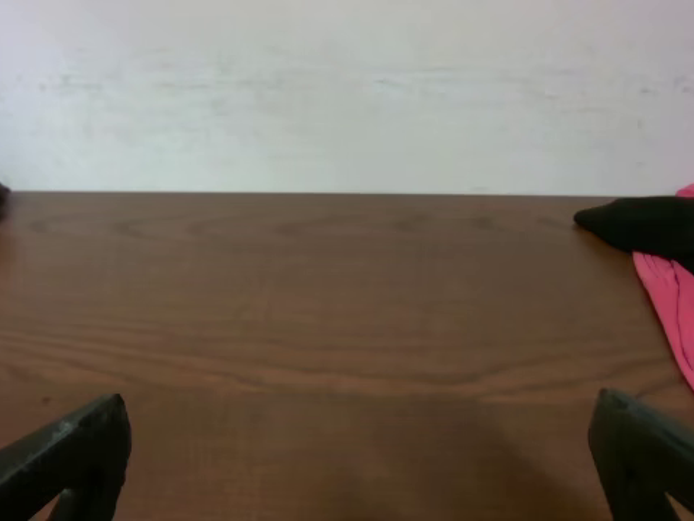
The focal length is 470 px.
Give the depth of the surface at (104, 497) relative to the camera. Use centimetres. No need to be exact. Spell it out.
nine centimetres

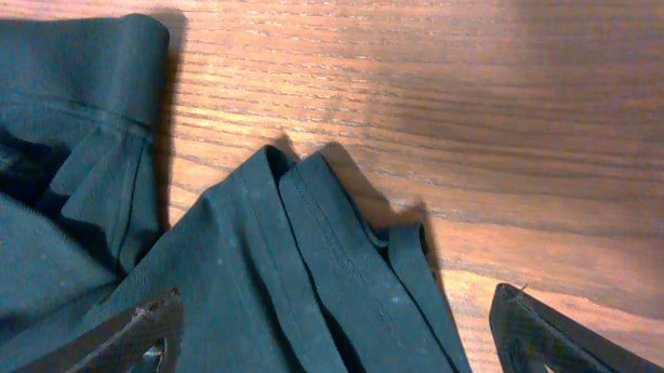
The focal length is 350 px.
Give the depth of the surface at (108, 159) relative to the camera. Use centimetres. No need to be exact. Spell it out.
twenty centimetres

